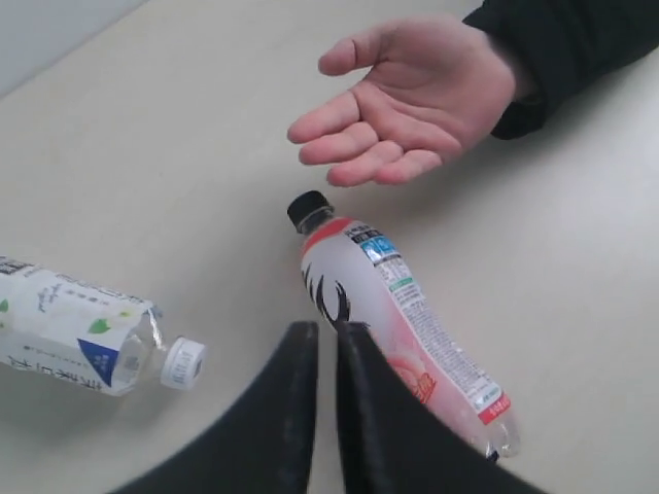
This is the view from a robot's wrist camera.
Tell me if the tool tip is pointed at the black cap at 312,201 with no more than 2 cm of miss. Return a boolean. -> False
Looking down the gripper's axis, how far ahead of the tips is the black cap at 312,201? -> Approx. 240 mm.
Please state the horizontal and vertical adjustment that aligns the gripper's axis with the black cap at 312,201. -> 12 mm left / 39 mm down.
